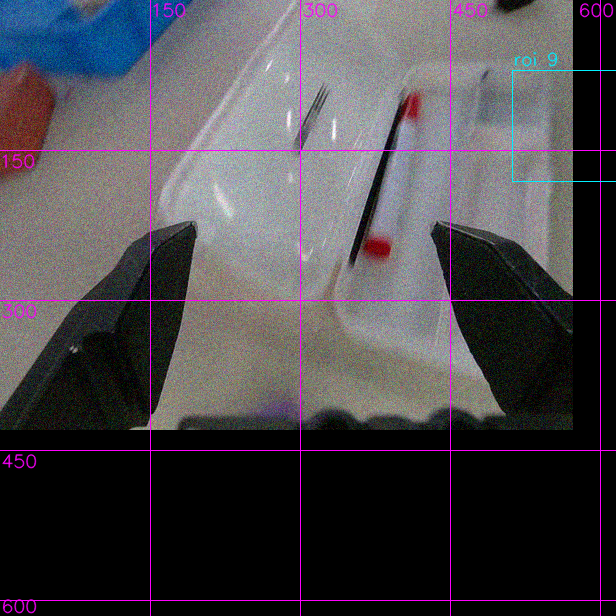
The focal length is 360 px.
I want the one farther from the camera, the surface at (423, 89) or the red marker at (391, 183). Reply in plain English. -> The surface at (423, 89).
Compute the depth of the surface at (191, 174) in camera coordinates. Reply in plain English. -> The surface at (191, 174) sits about 14.9 cm away.
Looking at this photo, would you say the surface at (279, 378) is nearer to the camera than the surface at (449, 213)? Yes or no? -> Yes
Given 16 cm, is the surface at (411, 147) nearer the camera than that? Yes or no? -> No
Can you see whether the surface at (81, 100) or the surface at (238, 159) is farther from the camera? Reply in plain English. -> The surface at (81, 100) is the farther one.
